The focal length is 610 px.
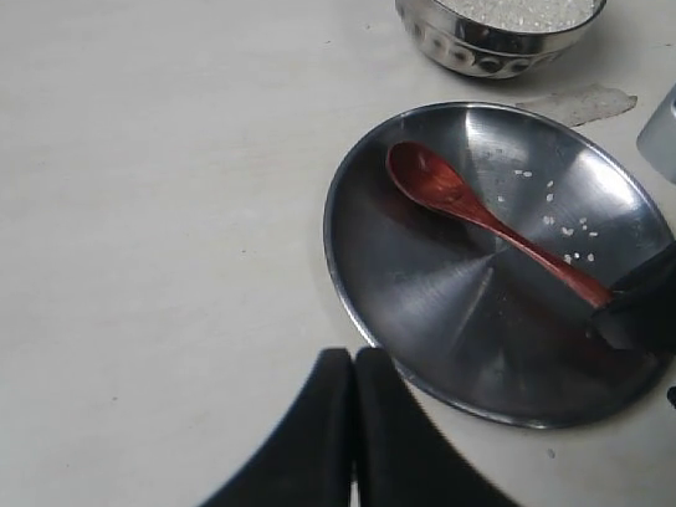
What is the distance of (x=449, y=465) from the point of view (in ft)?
0.25

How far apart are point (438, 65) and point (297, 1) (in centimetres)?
11.2

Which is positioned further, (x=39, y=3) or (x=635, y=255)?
(x=39, y=3)

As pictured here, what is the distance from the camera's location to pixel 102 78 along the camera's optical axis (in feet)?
1.23

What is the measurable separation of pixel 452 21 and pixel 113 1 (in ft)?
0.75

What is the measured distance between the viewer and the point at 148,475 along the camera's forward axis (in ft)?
0.87

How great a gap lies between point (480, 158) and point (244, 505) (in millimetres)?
343

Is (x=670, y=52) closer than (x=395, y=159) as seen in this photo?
No

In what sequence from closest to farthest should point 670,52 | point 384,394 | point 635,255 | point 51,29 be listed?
1. point 384,394
2. point 635,255
3. point 51,29
4. point 670,52

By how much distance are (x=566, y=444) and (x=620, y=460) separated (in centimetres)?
2.7

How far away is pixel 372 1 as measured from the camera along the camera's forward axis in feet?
1.49

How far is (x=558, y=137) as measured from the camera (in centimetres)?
38.8

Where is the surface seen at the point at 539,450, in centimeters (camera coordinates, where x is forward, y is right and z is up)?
(29.6, 9.6, -9.4)

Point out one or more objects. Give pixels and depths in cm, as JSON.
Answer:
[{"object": "steel plate", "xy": [409, 297], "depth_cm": 32.6}, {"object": "reddish-brown wooden spoon", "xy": [485, 216], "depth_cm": 35.3}]

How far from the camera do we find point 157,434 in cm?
27.5

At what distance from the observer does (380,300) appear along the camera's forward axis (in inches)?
12.59

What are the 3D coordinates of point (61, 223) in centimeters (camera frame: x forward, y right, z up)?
(32.1, -14.3, 1.6)

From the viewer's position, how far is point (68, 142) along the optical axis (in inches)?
13.72
